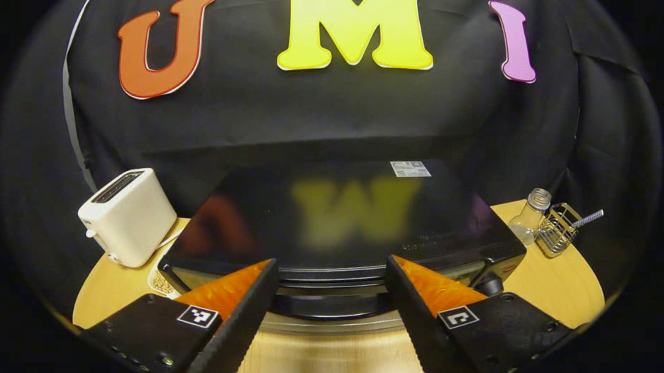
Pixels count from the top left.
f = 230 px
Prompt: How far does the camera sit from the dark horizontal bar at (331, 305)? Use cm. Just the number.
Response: 15.8

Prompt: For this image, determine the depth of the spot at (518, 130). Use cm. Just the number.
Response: 43.3

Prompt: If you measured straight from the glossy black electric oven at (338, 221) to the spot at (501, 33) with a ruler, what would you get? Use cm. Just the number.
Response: 60.6

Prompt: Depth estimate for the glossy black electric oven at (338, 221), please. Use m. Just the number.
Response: 0.185

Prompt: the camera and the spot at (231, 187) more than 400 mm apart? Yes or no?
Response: no

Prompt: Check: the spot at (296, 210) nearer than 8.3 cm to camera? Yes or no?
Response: no

